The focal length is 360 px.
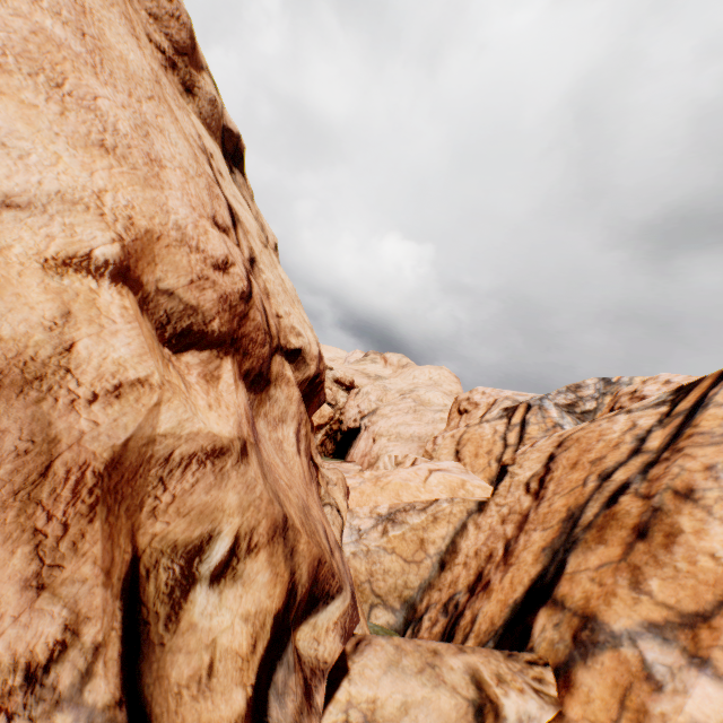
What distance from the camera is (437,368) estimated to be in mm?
46625

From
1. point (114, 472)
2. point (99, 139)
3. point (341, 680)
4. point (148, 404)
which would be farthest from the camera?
point (341, 680)

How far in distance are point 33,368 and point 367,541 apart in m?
15.5

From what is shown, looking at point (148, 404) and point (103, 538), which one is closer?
point (103, 538)

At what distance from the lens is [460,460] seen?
25344 millimetres

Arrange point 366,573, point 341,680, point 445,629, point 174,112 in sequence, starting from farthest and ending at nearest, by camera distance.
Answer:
point 366,573, point 445,629, point 341,680, point 174,112

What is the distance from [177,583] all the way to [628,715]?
253 inches

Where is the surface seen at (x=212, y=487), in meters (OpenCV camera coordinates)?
(-1.38, 1.17, 3.37)

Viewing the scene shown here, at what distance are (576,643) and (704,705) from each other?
207cm

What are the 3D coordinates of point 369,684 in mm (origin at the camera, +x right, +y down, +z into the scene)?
(150, 5726, 6418)

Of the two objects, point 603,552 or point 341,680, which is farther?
point 603,552

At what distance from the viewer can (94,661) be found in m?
2.06

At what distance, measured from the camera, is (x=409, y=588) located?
46.7ft

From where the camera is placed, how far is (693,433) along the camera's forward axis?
8.23 meters

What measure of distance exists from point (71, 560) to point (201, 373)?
2.13 meters

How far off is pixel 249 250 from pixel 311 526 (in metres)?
5.09

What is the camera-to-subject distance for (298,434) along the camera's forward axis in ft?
22.6

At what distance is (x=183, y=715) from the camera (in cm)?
265

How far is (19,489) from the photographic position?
193 cm

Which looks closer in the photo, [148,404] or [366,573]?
[148,404]

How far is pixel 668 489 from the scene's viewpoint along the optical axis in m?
7.45

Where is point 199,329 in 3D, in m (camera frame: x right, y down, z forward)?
(-1.80, -0.36, 4.01)

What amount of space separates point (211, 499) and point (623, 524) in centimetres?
844
